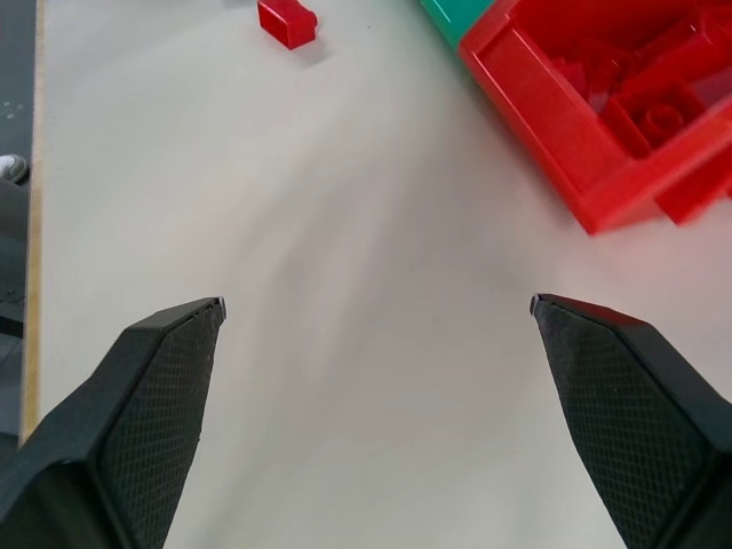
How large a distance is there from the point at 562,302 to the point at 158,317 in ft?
0.263

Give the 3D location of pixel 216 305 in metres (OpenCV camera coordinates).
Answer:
(-0.031, 0.007, 0.098)

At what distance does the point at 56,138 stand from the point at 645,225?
300 millimetres

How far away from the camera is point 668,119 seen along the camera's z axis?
7.19 inches

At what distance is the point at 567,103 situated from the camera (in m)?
0.179

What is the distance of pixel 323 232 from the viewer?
20.4 centimetres

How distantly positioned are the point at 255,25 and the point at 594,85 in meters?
0.207

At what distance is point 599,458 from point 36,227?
232mm

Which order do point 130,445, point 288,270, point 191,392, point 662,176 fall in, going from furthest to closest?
point 288,270 > point 662,176 > point 191,392 > point 130,445

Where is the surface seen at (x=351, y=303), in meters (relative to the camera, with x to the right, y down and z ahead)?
(-0.003, 0.012, 0.185)

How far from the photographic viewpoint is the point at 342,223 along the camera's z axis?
0.206 m

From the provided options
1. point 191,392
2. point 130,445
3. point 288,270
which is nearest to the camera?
point 130,445

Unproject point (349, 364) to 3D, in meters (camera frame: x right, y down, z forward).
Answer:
(-0.004, 0.034, 0.171)

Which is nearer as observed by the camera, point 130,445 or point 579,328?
point 130,445

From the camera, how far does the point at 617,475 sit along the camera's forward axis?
71 millimetres

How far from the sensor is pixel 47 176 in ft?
0.750

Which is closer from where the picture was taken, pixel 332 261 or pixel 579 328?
pixel 579 328

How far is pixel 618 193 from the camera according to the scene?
16.1 cm

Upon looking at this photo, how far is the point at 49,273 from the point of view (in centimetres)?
20.2

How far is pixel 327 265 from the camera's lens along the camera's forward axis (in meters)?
0.195

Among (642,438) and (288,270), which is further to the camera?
(288,270)

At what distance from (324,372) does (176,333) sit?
99 mm

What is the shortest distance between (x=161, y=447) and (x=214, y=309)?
0.111 feet
